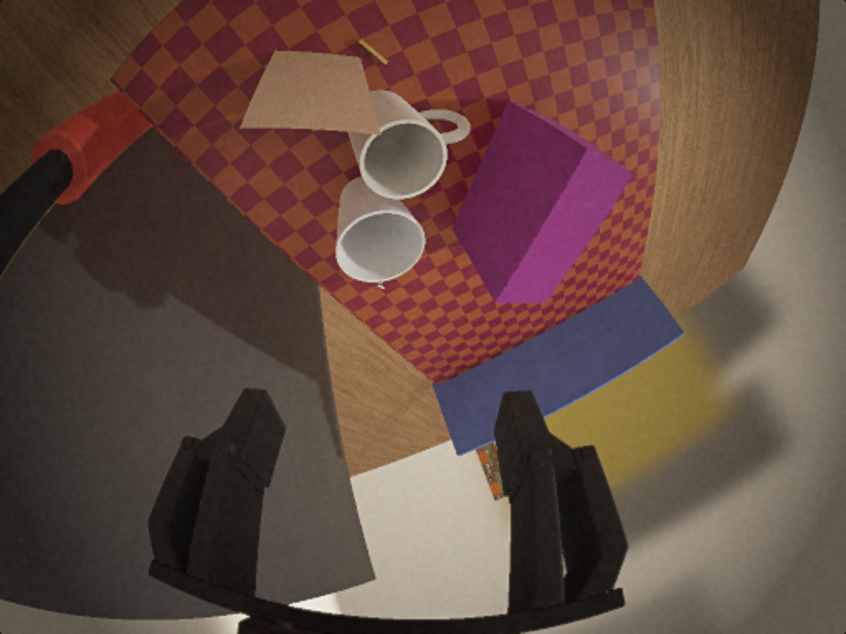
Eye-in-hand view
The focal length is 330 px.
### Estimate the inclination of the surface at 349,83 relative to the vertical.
12 deg.

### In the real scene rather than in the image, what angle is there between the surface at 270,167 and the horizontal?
0 deg.

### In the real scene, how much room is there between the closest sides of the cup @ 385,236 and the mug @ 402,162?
0.02 metres.

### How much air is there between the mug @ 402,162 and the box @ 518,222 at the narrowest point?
0.07 metres.

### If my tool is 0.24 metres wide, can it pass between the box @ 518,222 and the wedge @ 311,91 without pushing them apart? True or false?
False.

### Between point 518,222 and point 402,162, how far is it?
0.13 metres.

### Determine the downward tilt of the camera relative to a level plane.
36 deg.

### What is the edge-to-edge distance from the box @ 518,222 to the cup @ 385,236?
0.08 metres.

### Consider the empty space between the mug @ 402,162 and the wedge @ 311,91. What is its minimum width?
0.01 metres.

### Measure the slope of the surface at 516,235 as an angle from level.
90 deg.

